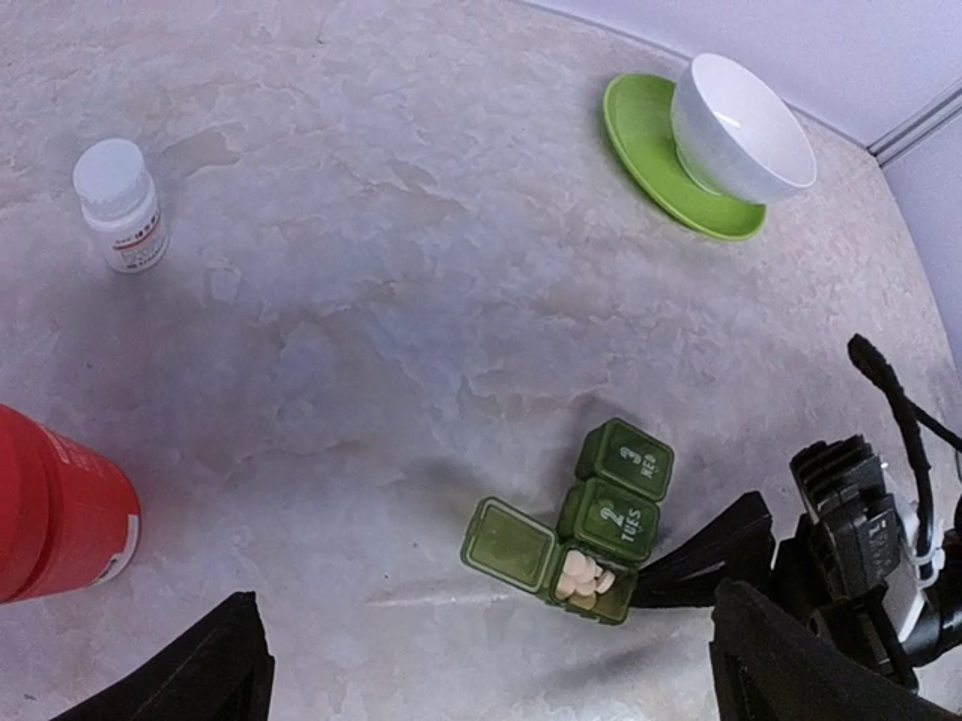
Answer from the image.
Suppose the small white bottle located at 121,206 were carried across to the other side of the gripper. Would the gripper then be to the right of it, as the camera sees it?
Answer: no
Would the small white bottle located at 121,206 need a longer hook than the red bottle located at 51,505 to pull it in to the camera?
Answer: yes
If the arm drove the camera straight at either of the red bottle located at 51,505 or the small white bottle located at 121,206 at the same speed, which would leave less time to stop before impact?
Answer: the red bottle
